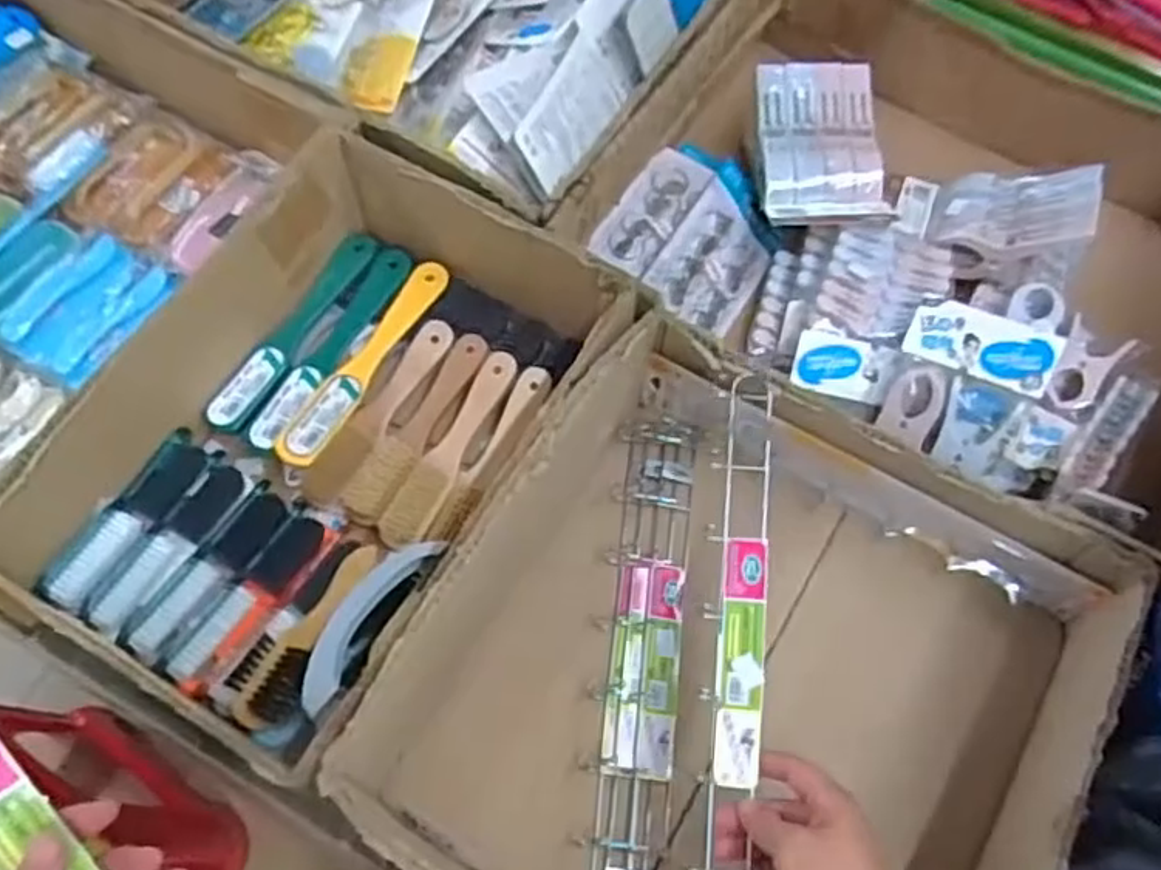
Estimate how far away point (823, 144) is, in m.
0.882
